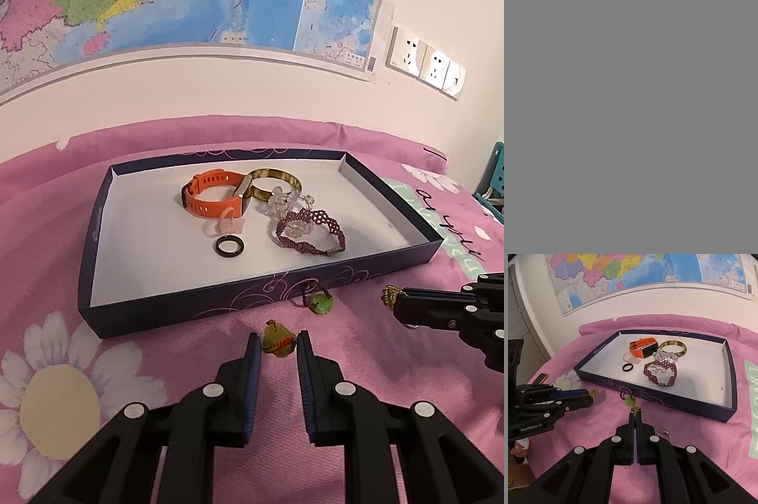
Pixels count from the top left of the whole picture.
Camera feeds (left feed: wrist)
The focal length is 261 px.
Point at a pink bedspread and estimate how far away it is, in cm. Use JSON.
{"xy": [423, 371], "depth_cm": 15.3}
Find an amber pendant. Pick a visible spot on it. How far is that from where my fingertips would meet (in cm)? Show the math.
Where the fingertips would meet: at (276, 341), depth ≈ 13.1 cm
Amber pendant: at (278, 341), depth ≈ 12.3 cm
Ahead = object depth - fingertip depth = 12.3 - 13.1 = -0.8 cm
Right of the fingertips ≈ 0.1 cm
Down from the fingertips ≈ -0.2 cm
Distance = √(ahead² + right² + down²) = √((-0.8)² + 0.1² + (-0.2)²) = 0.8 cm
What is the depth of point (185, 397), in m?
0.073
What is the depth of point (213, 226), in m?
0.211
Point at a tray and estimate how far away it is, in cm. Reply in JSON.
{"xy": [113, 272], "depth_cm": 16.2}
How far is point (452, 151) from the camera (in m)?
0.525
